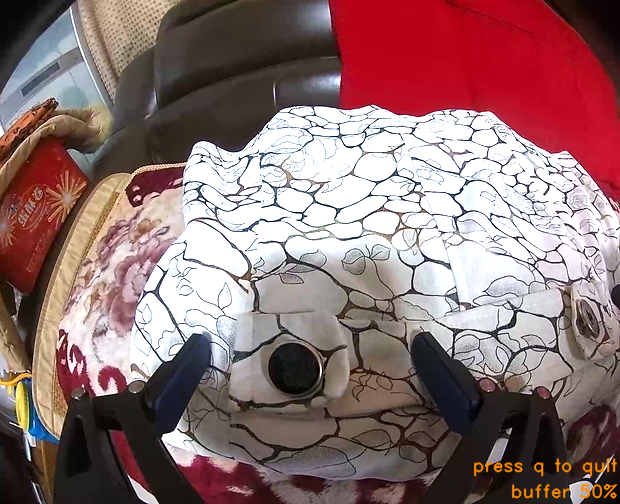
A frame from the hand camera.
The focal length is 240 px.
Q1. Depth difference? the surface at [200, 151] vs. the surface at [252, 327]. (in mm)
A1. 123 millimeters.

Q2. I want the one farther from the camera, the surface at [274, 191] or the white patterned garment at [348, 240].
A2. The surface at [274, 191].

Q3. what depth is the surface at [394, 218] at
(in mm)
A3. 137 millimeters.

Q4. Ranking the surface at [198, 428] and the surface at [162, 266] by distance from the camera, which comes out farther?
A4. The surface at [162, 266].

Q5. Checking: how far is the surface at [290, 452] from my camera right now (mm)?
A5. 76 millimeters.

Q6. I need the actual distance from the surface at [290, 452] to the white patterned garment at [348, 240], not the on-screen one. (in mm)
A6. 112 millimeters.

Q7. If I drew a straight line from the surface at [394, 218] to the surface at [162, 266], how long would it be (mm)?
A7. 157 millimeters.

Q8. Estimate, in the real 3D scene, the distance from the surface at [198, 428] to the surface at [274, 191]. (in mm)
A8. 175 millimeters.

